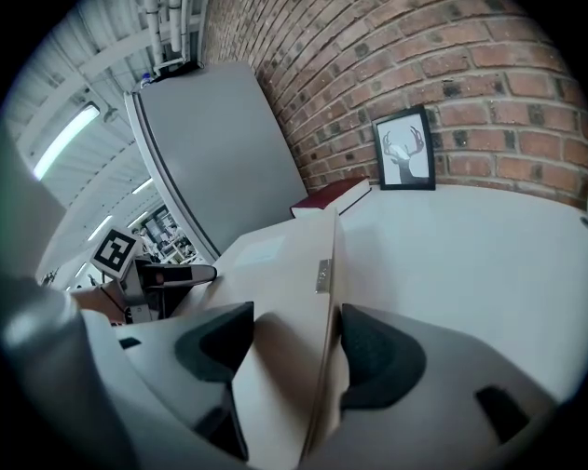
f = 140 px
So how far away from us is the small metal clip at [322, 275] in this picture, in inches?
About 4.3 inches
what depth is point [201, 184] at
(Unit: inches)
About 17.6 inches
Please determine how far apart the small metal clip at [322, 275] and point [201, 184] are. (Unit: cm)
About 53.8 centimeters
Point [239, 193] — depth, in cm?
About 52.5 centimeters
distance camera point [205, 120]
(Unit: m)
About 0.397 meters
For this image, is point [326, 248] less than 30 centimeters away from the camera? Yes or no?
Yes
